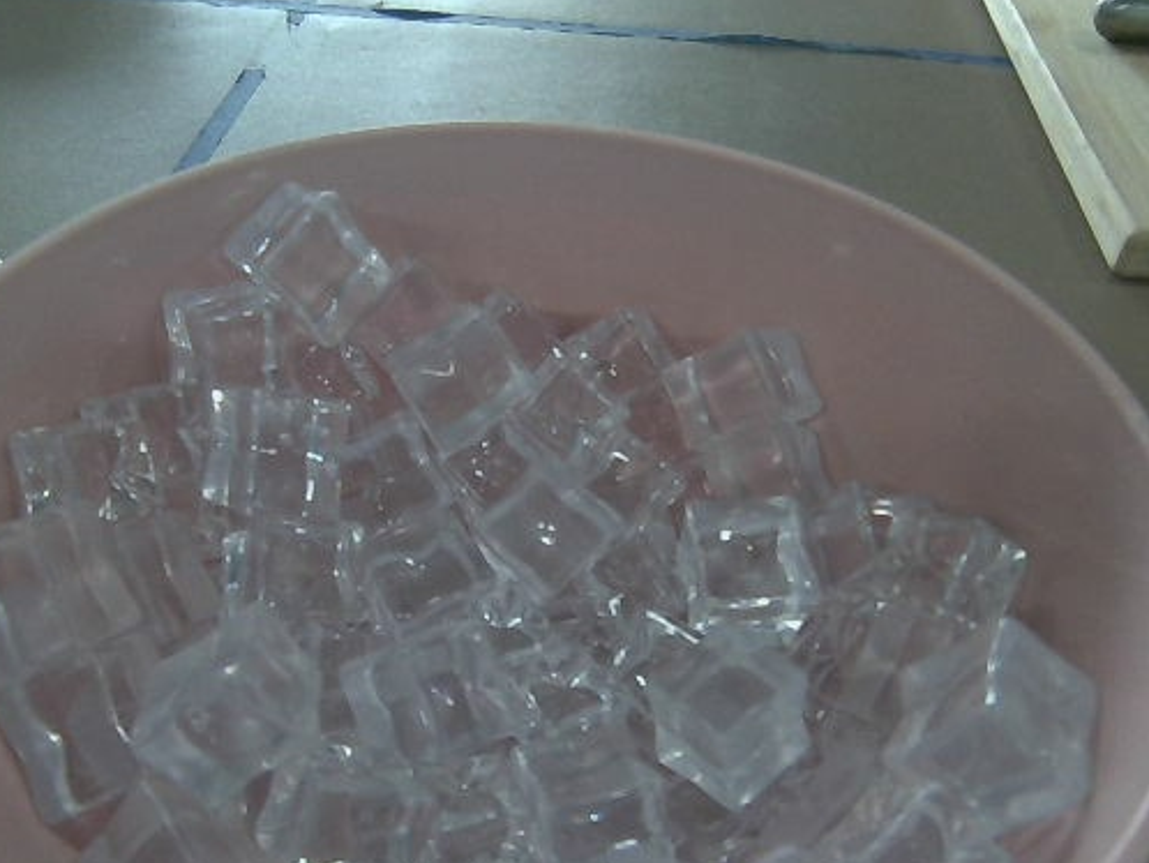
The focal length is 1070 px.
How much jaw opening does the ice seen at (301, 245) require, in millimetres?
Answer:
Around 30 mm, I'd say.
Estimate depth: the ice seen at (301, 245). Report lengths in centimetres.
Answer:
Somewhere near 22.7 cm.
